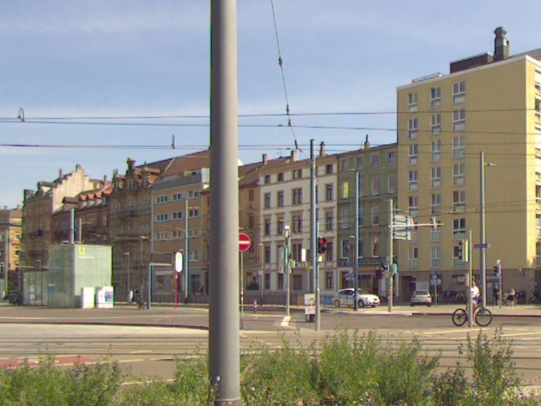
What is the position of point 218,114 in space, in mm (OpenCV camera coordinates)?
(-455, -762, 6466)

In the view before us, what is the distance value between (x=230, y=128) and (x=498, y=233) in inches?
2476

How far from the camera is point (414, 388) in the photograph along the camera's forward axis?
7953 millimetres

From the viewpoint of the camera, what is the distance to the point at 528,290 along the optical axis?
62950mm

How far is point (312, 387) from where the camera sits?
289 inches

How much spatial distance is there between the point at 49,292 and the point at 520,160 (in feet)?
141

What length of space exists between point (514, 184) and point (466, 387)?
60781 millimetres

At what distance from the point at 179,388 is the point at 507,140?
62648 millimetres

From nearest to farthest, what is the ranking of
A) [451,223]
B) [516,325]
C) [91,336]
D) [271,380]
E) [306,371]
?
[271,380] → [306,371] → [91,336] → [516,325] → [451,223]

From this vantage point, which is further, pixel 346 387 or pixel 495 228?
pixel 495 228

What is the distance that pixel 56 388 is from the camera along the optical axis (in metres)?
6.48

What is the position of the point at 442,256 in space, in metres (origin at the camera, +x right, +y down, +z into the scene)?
(17.89, 5.27, 69.78)

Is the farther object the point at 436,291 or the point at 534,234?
the point at 436,291

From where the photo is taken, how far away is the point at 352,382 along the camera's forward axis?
750cm

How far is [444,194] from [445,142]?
5.22 m

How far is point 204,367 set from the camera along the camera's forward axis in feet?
20.6

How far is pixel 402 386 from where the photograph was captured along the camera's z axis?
22.7ft

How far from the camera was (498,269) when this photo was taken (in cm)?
6491

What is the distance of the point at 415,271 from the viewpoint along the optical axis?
72.3 m

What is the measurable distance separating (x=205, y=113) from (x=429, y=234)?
221ft

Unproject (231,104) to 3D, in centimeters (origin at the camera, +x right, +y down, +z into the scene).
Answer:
(-34, -85, 650)

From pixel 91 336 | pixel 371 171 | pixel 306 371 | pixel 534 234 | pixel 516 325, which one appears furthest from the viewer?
pixel 371 171

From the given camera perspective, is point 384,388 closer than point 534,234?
Yes
